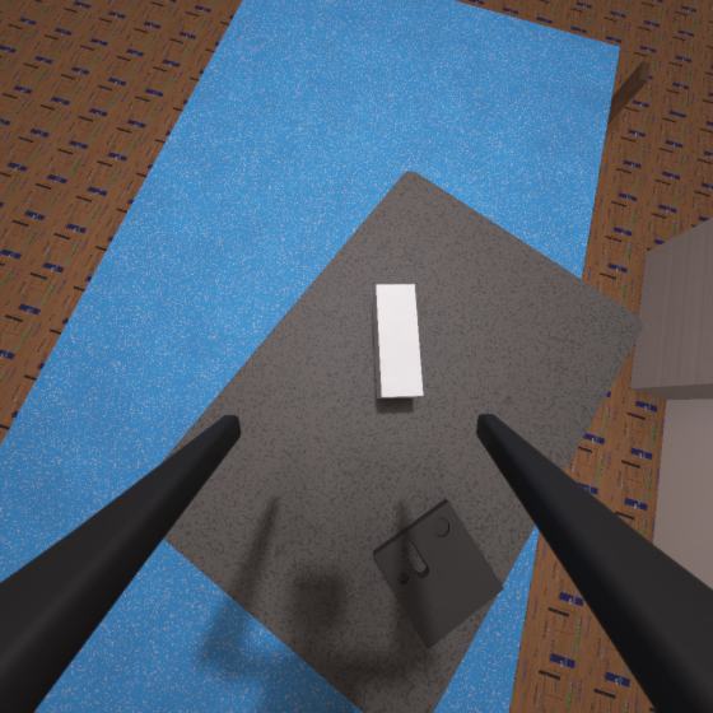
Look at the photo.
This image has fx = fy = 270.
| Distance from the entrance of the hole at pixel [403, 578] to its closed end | 0.006 m |
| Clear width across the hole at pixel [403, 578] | 0.011 m |
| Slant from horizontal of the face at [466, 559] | 0° |
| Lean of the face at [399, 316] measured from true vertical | 90° |
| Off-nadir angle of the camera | 11° |
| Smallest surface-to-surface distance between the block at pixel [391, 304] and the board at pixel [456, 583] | 0.121 m |
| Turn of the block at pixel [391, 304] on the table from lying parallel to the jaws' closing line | 88° |
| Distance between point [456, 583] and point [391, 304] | 0.308 m |
